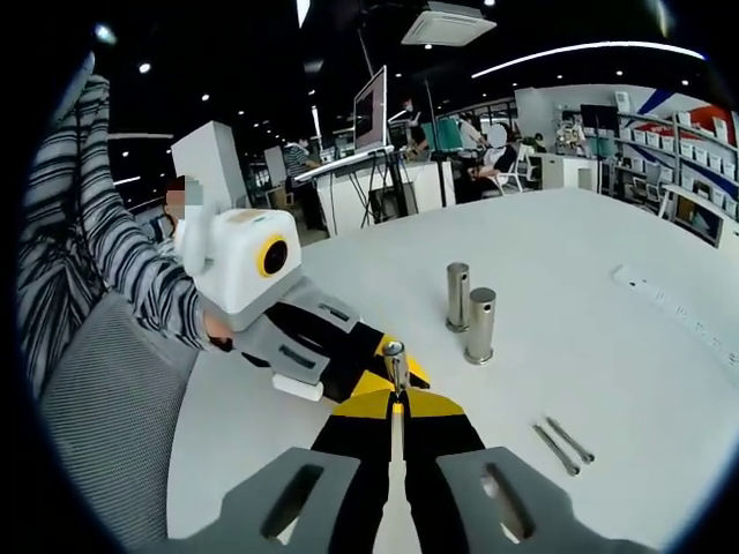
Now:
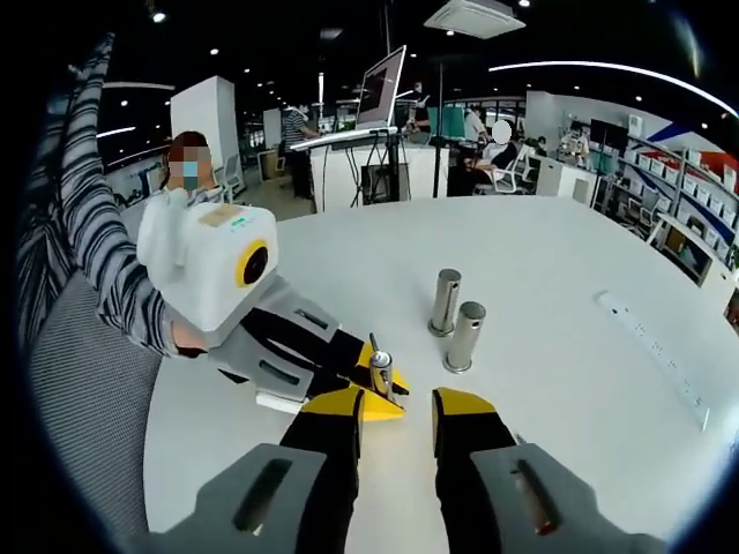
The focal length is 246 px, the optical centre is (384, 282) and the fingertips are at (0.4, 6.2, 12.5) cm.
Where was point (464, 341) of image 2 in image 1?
[480, 330]
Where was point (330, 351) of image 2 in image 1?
[350, 341]
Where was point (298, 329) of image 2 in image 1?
[320, 321]
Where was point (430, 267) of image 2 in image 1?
[441, 268]
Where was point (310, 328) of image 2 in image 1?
[331, 320]
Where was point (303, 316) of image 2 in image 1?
[325, 310]
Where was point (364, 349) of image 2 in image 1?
[383, 340]
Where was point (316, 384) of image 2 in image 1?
[332, 371]
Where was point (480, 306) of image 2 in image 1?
[490, 290]
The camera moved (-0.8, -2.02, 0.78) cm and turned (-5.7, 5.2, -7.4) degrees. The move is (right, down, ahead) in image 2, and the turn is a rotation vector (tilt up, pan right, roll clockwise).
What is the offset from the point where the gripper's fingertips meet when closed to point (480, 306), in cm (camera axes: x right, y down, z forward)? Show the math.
In image 1: (490, 290)
Lens distortion: small
Without the rotation = (490, 290) rotated by (5.7, -5.2, 7.4) degrees = (464, 277)
Disparity in y = 277 - 306 = -29 px
Pixels from centre = 277 - 282 = -5 px
Depth = (focal length * move down - pixels from centre * move ahead) / disparity = (246 * (-2.02) - (-5) * 0.78) / (-29) = (-496.92 - (-3.9)) / (-29) = -493.02 / (-29) = 17.0 cm
Right of the camera: about 7.1 cm
Down from the camera: about 1.8 cm
From the fingertips = (right, down, depth) - fingertips = (7.1, 1.8, 17.0) - (0.4, 6.2, 12.5) = (6.7, -4.4, 4.5) cm
Is that point where the fingertips would close? no
